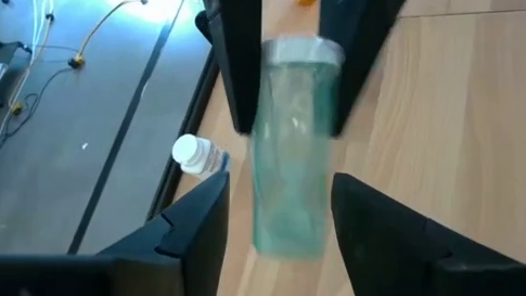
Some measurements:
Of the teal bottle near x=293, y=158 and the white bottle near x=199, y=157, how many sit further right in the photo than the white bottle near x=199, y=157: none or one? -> One
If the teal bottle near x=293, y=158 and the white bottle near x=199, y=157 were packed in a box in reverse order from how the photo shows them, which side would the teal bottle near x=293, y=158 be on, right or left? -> Left
